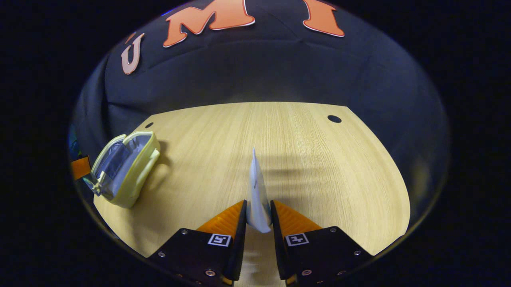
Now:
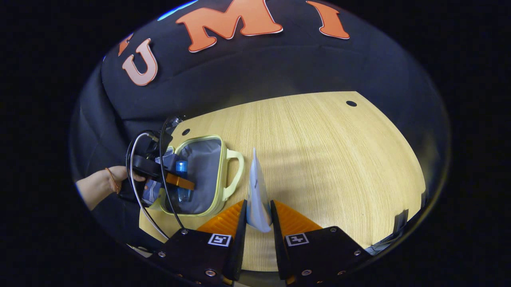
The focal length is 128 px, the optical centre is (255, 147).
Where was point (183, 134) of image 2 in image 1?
[146, 127]
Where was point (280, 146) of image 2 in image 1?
[206, 158]
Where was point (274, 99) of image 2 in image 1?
[238, 103]
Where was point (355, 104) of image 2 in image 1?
[339, 120]
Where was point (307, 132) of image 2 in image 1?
[248, 145]
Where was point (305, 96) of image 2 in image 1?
[276, 103]
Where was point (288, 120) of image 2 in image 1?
[235, 127]
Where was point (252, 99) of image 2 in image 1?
[215, 100]
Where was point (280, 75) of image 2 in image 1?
[246, 74]
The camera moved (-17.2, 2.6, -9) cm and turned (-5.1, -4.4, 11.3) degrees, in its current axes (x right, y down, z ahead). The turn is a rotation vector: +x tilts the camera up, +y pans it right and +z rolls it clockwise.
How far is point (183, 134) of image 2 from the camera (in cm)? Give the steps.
In image 1: (146, 127)
Lens distortion: too large to triangulate
Depth ≈ 61.8 cm
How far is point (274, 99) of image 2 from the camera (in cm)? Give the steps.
In image 1: (238, 103)
Lens distortion: too large to triangulate
Depth ≈ 59.9 cm
